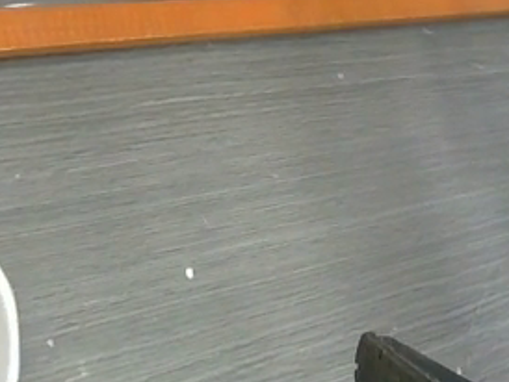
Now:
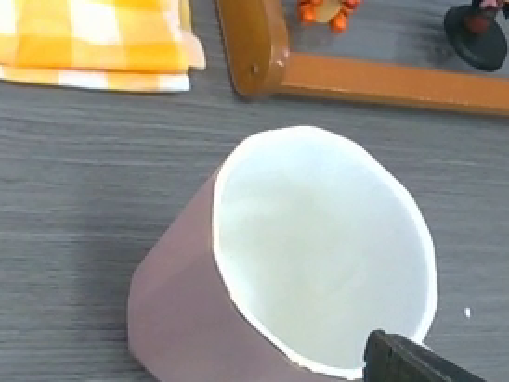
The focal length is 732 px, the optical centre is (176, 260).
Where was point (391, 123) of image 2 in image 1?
[90, 67]
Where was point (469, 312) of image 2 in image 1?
[191, 272]
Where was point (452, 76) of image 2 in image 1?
[150, 6]
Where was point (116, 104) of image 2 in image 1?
out of view
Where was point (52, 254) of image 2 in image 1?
out of view
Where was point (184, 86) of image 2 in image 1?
out of view
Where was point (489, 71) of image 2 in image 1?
out of view
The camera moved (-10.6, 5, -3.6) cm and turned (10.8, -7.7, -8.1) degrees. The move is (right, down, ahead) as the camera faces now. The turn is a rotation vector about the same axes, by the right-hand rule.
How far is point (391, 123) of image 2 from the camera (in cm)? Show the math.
Match in image 1: (90, 67)
Lens distortion: small
Corrected for the turn = (90, 67) rotated by (-10.8, 7.7, 8.1) degrees = (207, 207)
Disparity in x = 207 − 391 = -184 px
Pixels from centre = 207 − 176 = 31 px
Depth = (focal length × move right − pixels from centre × move ahead) / disparity = (732 × (-10.6) − 31 × (-3.6)) / (-184) = (-7759.2 − (-111.6)) / (-184) = -7647.6 / (-184) = 41.6 cm
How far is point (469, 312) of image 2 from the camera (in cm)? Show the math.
Match in image 1: (191, 272)
Lens distortion: small
Corrected for the turn = (191, 272) rotated by (-10.8, 7.7, 8.1) degrees = (280, 422)
Disparity in x = 280 − 469 = -189 px
Pixels from centre = 280 − 176 = 104 px
Depth = (focal length × move right − pixels from centre × move ahead) / disparity = (732 × (-10.6) − 104 × (-3.6)) / (-189) = (-7759.2 − (-374.4)) / (-189) = -7384.8 / (-189) = 39.1 cm
